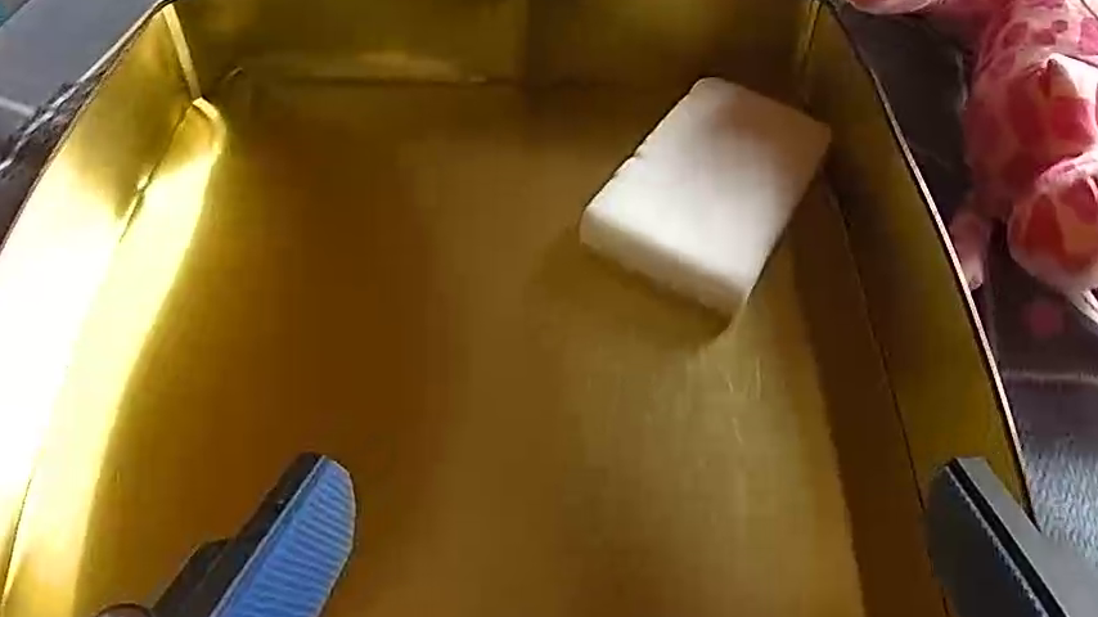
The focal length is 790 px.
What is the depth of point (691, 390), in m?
0.228
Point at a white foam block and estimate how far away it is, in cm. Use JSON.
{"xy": [705, 193], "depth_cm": 25.4}
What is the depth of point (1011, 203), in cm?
26.0
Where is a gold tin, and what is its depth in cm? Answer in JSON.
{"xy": [37, 246], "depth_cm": 19.4}
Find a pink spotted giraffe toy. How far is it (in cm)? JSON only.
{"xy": [1081, 116], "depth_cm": 22.4}
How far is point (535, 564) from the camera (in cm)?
19.0
